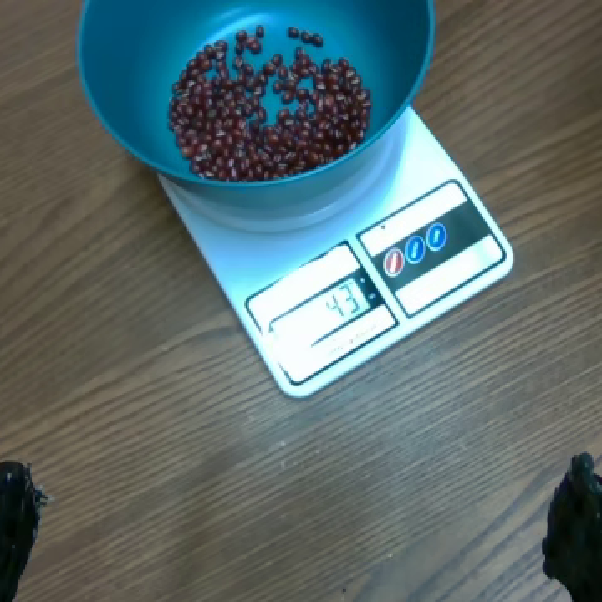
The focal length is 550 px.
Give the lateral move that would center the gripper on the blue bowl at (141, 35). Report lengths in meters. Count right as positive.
-0.086
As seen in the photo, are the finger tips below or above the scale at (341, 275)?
below
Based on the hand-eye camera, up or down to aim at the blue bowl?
up
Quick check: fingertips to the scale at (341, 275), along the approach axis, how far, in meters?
0.211
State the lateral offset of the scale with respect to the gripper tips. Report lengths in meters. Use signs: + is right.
0.023
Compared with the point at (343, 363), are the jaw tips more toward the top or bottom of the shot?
bottom
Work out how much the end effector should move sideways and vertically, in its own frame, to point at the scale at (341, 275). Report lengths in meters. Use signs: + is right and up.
(0.023, -0.048)
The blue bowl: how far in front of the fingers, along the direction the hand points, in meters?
0.254
